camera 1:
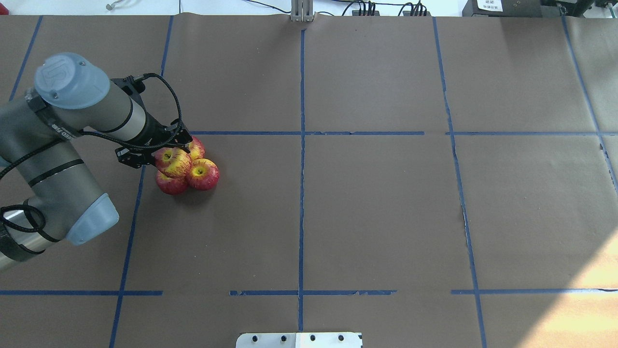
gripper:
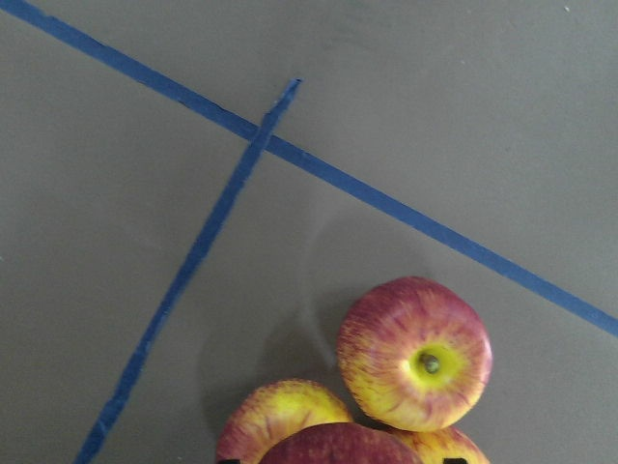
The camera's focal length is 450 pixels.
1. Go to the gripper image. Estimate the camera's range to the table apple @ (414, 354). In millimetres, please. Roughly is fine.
200
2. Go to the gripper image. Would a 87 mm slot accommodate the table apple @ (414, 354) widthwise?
Yes
